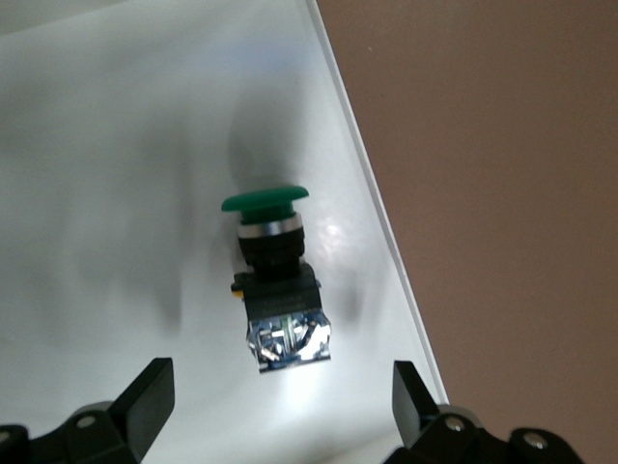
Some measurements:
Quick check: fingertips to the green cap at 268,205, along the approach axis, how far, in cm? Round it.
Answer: 1 cm
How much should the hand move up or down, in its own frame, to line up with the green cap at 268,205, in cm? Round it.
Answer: Up by 7 cm
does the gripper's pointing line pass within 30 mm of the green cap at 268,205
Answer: No
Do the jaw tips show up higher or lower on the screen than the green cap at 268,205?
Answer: Lower
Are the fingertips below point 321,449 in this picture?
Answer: No
